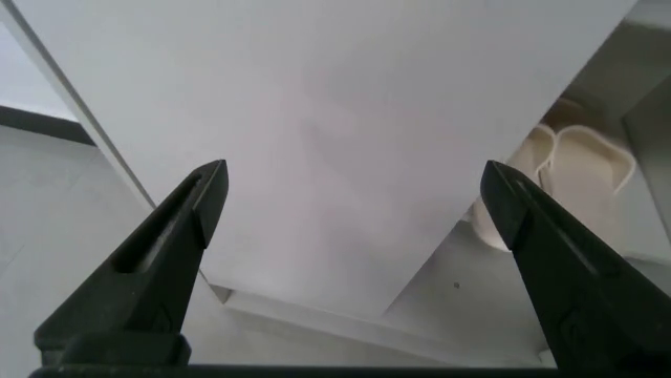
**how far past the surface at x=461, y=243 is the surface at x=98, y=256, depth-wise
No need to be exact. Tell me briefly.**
105 mm behind.

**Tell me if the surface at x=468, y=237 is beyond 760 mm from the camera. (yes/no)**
No

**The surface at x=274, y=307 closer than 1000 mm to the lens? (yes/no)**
Yes

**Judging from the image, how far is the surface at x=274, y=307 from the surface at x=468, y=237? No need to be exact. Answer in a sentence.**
It's about 350 mm.

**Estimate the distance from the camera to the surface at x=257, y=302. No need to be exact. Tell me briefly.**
About 605 mm from the camera.

